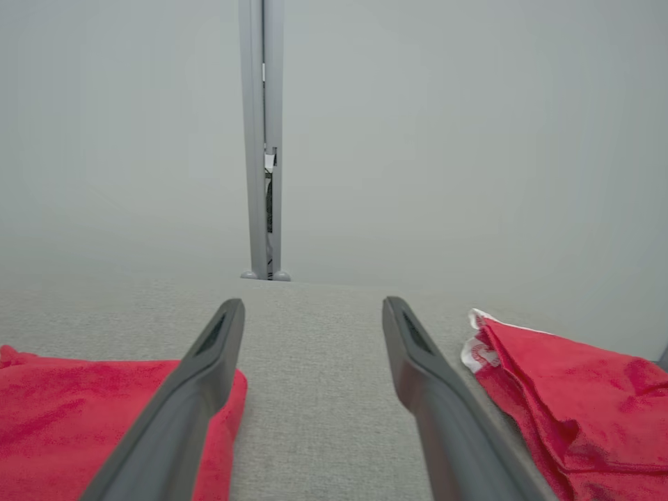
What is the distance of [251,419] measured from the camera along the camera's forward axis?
250mm

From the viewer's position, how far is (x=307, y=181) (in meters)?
0.596

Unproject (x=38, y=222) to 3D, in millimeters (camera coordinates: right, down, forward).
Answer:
(-577, -55, 613)

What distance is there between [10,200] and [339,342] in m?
0.693

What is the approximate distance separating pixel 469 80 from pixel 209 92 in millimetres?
404

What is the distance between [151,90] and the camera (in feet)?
1.677

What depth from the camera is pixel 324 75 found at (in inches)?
20.41

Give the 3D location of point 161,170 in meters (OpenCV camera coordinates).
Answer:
(-0.302, -0.140, 0.573)

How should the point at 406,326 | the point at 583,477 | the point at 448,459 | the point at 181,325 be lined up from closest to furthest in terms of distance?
the point at 448,459 → the point at 406,326 → the point at 583,477 → the point at 181,325

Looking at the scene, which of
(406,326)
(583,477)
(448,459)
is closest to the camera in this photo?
(448,459)

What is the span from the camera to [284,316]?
384 mm

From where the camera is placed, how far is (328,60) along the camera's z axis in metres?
0.510

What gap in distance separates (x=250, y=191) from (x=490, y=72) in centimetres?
42.9

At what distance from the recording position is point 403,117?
0.557 metres

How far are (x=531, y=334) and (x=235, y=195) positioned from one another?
0.484 m

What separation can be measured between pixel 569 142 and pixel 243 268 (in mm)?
625

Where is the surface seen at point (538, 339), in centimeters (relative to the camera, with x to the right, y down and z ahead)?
(18.4, 8.1, 31.8)

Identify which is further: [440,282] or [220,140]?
[440,282]

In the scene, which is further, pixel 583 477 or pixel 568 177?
pixel 568 177

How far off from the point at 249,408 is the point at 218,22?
1.682 ft

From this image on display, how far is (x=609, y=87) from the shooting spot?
22.03 inches

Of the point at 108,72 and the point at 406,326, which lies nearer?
the point at 406,326

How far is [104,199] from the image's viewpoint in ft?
1.952
